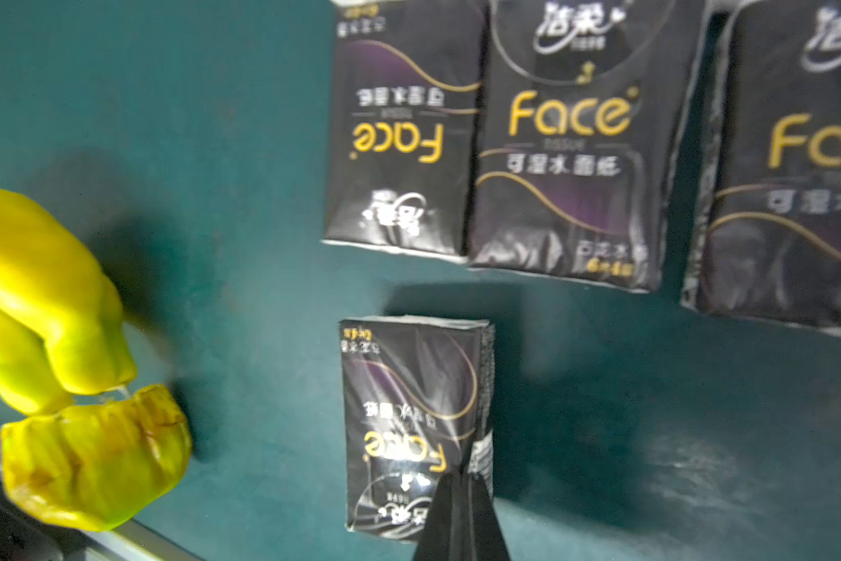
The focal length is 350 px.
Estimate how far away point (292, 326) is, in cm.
13.9
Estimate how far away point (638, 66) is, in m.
0.074
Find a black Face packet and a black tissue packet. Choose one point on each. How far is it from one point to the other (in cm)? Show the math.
Black Face packet: at (407, 54), depth ≈ 9.1 cm
Black tissue packet: at (591, 67), depth ≈ 7.7 cm
Offset in the image plane ≈ 4.4 cm
Depth offset = 9.1 − 7.7 = 1.4 cm
Straight-line distance = √(offset in the image plane² + depth offset²) = √(4.4² + 1.4²) = 4.6 cm
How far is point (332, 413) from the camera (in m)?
0.137
